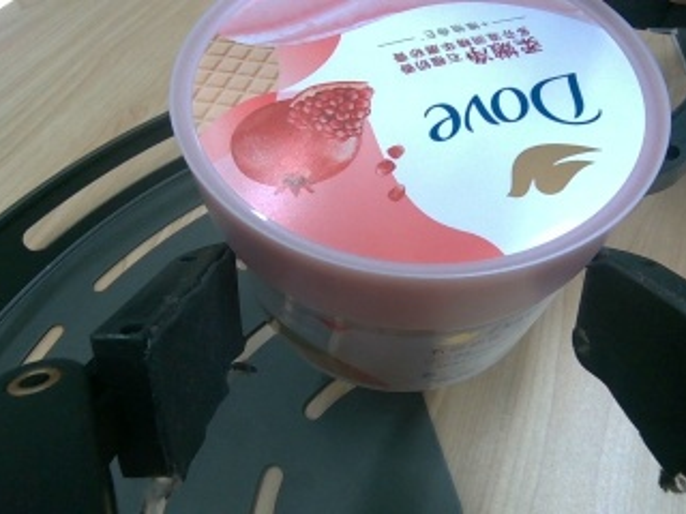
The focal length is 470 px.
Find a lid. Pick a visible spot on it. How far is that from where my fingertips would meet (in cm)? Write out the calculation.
Where the fingertips would meet: at (406, 288), depth ≈ 11.4 cm
Lid: at (408, 131), depth ≈ 7.4 cm
Ahead = object depth - fingertip depth = 7.4 - 11.4 = -4.0 cm
Right of the fingertips ≈ -0.3 cm
Down from the fingertips ≈ -2.7 cm
Distance = √(ahead² + right² + down²) = √((-4.0)² + (-0.3)² + (-2.7)²) = 4.8 cm
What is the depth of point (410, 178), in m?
0.069
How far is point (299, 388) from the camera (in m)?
0.189
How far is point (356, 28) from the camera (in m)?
0.085
